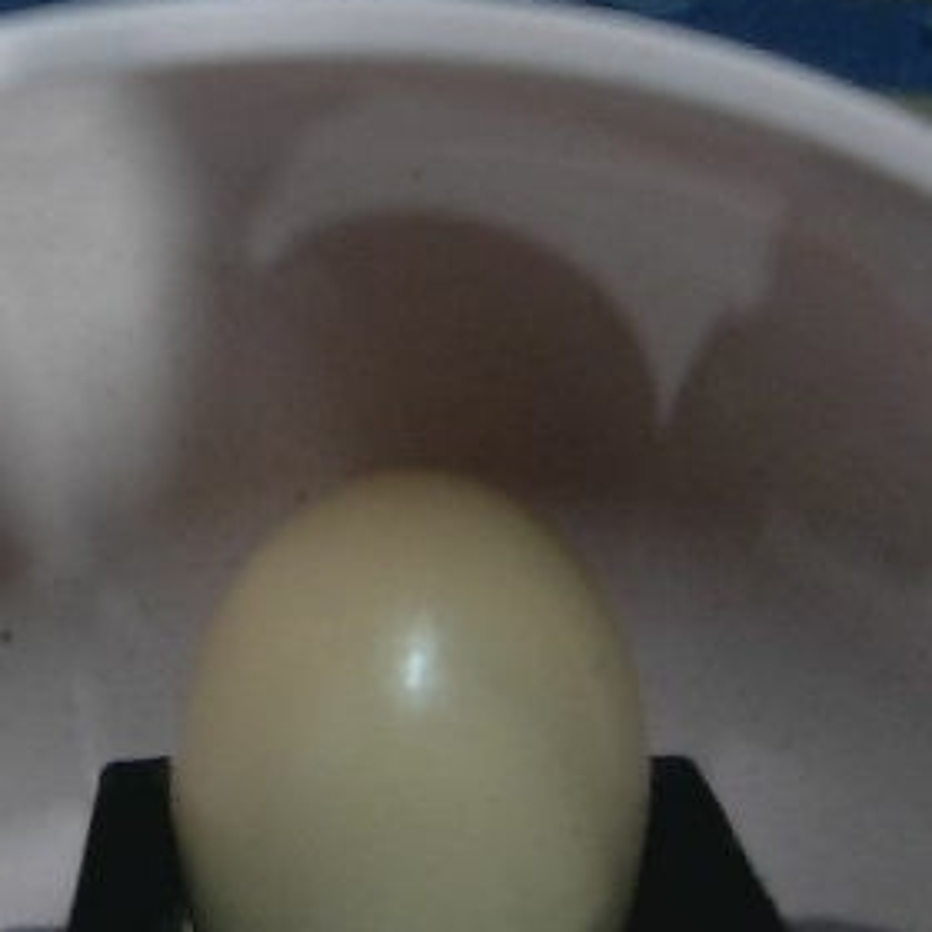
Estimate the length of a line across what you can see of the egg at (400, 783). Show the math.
Real span ≈ 4.1 cm
Edge pixels: (174, 783), (647, 783)
Span in pixels = 647 - 174 = 473 px
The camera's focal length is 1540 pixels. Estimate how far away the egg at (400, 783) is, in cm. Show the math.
Distance = focal length * real span / span in pixels = 1540 * 4.1 / 473 = 13.3 cm
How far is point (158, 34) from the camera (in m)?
0.096
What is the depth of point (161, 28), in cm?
9.6
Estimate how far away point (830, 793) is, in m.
0.146
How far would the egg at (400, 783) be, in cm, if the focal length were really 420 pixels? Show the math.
Distance = focal length * real span / span in pixels = 420 * 4.1 / 473 = 3.6 cm
